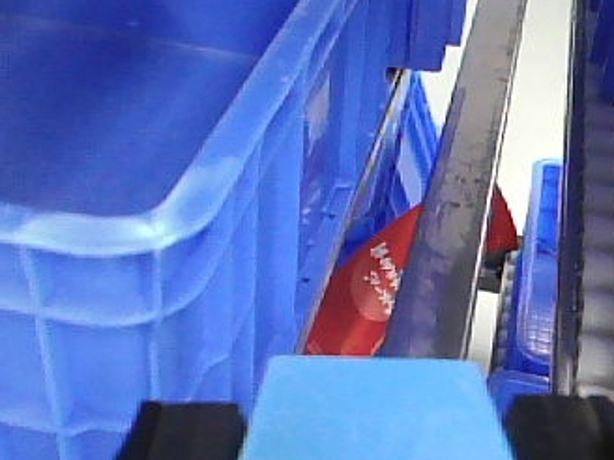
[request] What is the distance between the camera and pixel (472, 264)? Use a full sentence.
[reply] From the viewpoint of this photo, pixel (472, 264) is 49.9 cm away.
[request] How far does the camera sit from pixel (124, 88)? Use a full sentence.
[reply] In camera coordinates, pixel (124, 88) has a depth of 63.7 cm.
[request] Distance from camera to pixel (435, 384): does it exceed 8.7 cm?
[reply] Yes
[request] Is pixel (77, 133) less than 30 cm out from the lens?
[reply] No
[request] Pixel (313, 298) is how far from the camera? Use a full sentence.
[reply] From where the picture was taken, pixel (313, 298) is about 45.9 cm away.
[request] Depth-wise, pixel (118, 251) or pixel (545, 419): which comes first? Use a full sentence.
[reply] The nearer to the camera, of pixel (118, 251) and pixel (545, 419), is pixel (545, 419).
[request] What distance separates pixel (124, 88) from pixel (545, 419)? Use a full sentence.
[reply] Pixel (124, 88) and pixel (545, 419) are 56.1 cm apart.
